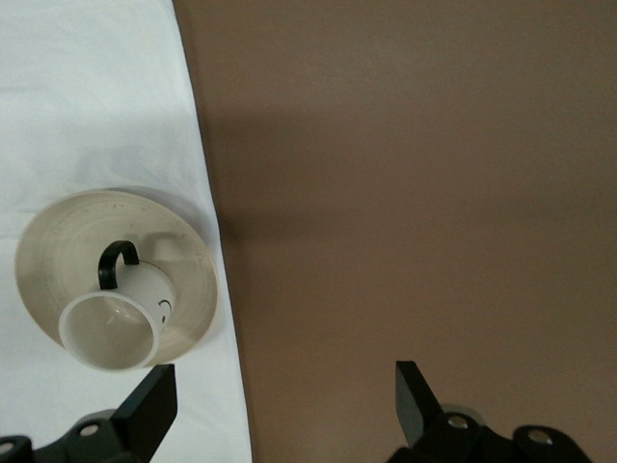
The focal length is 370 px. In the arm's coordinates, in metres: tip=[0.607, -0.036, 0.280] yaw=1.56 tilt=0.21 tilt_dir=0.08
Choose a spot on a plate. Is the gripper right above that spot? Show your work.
Plate: pixel (58, 242)
Where the gripper would land: (293, 206)
Offset right in the image ≈ -0.268 m
Offset up in the image ≈ -0.031 m
Image right, in the arm's axes = (cos(yaw), sin(yaw)) = (cos(1.56), sin(1.56)) = (0.011, 1.000)
Image up, in the arm's axes = (-sin(yaw), cos(yaw)) = (-1.000, 0.011)
Move = offset right × image right + offset up × image up = -0.268 × (0.011, 1.000) + (-0.031) × (-1.000, 0.011) = (0.028, -0.268) m
Goal = tip + move = (0.607, -0.036) + (0.028, -0.268) = (0.635, -0.304) m
Length of the move = √(0.028² + (-0.268)²) = 0.269 m
Lined up (within 0.02 m)? 0.269 ≥ 0.02, so no
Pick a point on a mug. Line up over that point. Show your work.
Mug: pixel (111, 329)
Where the gripper would land: (293, 206)
Offset right in the image ≈ -0.222 m
Offset up in the image ≈ -0.139 m
Image right, in the arm's axes = (cos(yaw), sin(yaw)) = (cos(1.56), sin(1.56)) = (0.011, 1.000)
Image up, in the arm's axes = (-sin(yaw), cos(yaw)) = (-1.000, 0.011)
Move = offset right × image right + offset up × image up = -0.222 × (0.011, 1.000) + (-0.139) × (-1.000, 0.011) = (0.137, -0.224) m
Goal = tip + move = (0.607, -0.036) + (0.137, -0.224) = (0.744, -0.260) m
Length of the move = √(0.137² + (-0.224)²) = 0.263 m
Lined up before moving (within 0.02 m)? 0.263 ≥ 0.02, so no
